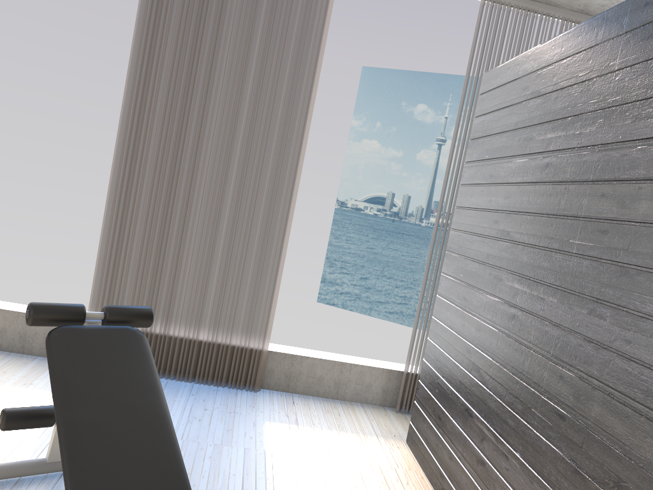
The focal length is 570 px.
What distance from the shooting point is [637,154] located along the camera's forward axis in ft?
5.63

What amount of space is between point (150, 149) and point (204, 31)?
2.55ft

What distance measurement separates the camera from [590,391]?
5.69 ft

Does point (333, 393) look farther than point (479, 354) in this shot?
Yes

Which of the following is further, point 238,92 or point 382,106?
point 382,106

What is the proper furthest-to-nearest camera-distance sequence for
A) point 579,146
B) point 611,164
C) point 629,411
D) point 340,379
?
point 340,379, point 579,146, point 611,164, point 629,411

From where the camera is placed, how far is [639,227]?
1.65 meters

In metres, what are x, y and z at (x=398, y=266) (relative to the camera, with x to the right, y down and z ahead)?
(4.27, 1.26, 33.33)

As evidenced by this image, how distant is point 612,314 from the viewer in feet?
5.57

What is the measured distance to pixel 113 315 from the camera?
6.82 ft

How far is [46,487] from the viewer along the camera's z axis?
7.14 feet

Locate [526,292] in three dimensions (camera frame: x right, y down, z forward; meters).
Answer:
(0.79, 0.19, 2.23)

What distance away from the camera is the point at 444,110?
3235 centimetres

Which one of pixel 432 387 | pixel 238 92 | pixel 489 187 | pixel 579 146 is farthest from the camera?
pixel 238 92

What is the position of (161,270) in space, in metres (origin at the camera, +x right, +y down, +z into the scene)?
(-1.02, 0.16, 3.48)

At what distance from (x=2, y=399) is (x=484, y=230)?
2.54 meters

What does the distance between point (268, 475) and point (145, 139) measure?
6.71 ft

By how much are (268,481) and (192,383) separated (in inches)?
47.2

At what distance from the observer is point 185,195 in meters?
3.46

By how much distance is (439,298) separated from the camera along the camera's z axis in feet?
10.4

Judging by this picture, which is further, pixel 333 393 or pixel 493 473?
pixel 333 393

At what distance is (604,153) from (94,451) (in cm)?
186

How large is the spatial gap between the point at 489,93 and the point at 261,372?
2167mm
